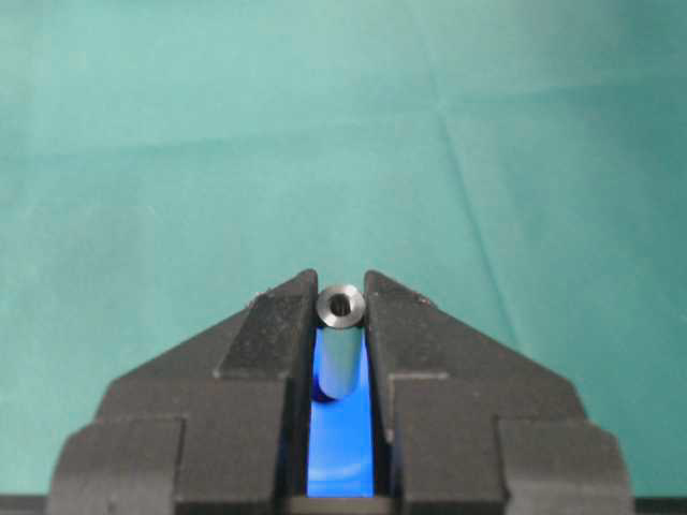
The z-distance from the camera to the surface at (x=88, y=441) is 0.080 m.
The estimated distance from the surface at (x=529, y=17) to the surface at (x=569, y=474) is 0.378 m.
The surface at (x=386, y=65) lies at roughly 0.385 m from the camera.
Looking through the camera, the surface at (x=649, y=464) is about 0.264 m away.
